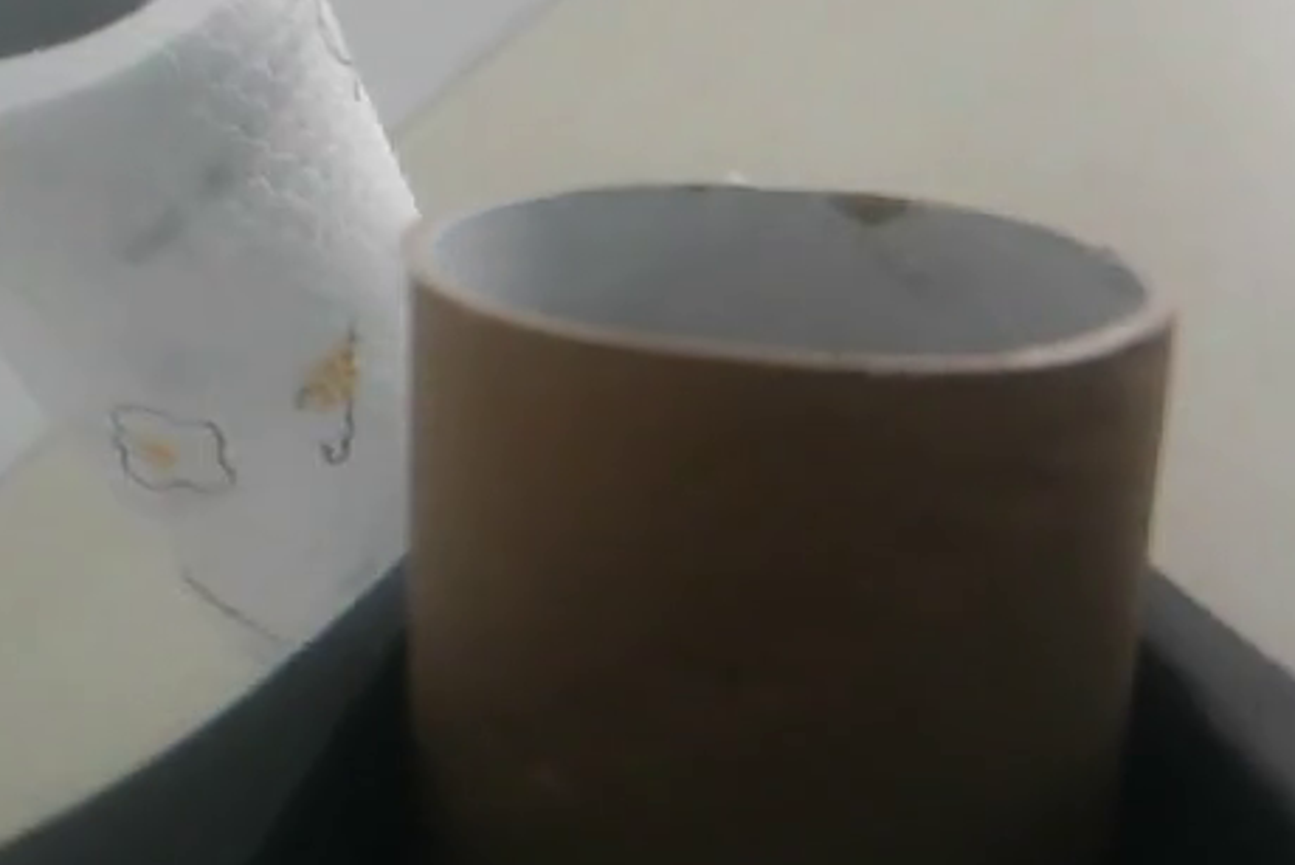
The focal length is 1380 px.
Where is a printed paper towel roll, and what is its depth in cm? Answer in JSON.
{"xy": [119, 125], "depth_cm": 21.6}
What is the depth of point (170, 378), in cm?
24.5
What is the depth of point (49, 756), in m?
0.41
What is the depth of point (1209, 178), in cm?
50.4
